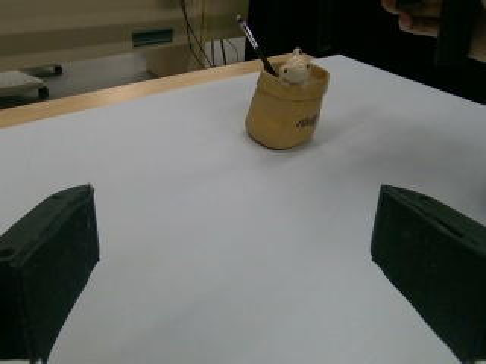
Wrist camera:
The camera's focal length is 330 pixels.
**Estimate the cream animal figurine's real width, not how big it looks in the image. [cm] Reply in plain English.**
Width-wise, the cream animal figurine comes in at 3 centimeters.

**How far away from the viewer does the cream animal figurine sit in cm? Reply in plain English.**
From the lens, the cream animal figurine is about 31 centimeters away.

